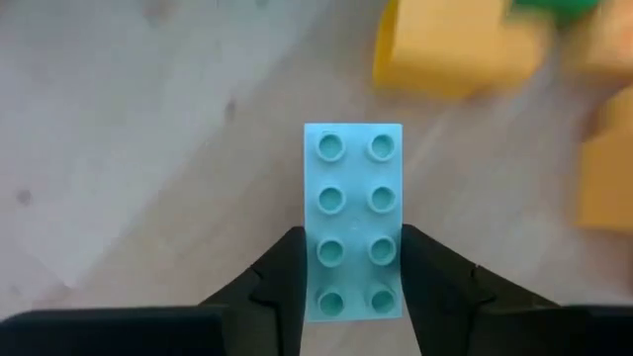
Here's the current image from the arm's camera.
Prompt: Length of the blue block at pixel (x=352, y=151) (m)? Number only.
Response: 0.062

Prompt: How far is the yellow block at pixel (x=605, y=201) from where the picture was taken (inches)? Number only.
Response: 4.9

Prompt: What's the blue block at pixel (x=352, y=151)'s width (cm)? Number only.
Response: 3.1

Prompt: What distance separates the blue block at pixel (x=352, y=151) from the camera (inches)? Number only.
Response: 4.1

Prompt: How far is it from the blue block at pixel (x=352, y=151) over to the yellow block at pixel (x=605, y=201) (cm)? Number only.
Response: 10.5

